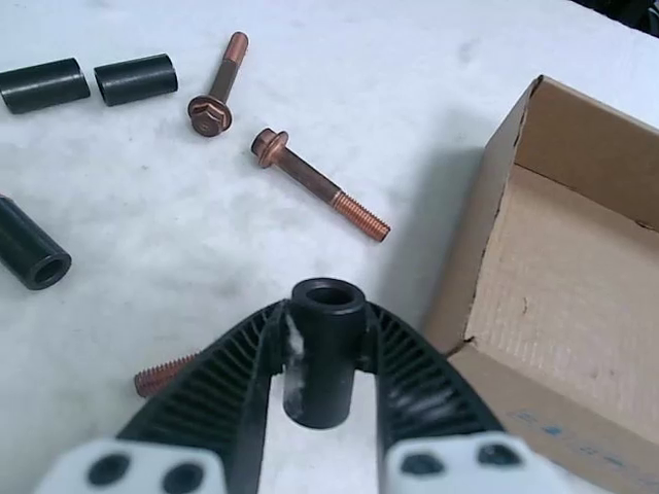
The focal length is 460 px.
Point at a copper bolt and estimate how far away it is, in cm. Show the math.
Pixel: (269, 146)
Edges: (258, 135), (364, 233)
Apparent span = √((364 − 258)² + (233 − 135)²) = 144 px
Actual span ≈ 6.5 cm
Distance = focal length × actual span ÷ apparent span = 460 × 6.5 ÷ 144 = 20.8 cm
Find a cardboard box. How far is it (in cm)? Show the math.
Pixel: (546, 311)
Edges: (542, 77), (542, 453)
Apparent span = 453 − 77 = 376 px
Actual span ≈ 15.9 cm
Distance = focal length × actual span ÷ apparent span = 460 × 15.9 ÷ 376 = 19.5 cm
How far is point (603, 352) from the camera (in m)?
0.204
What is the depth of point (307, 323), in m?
0.109
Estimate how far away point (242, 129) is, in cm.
22.5
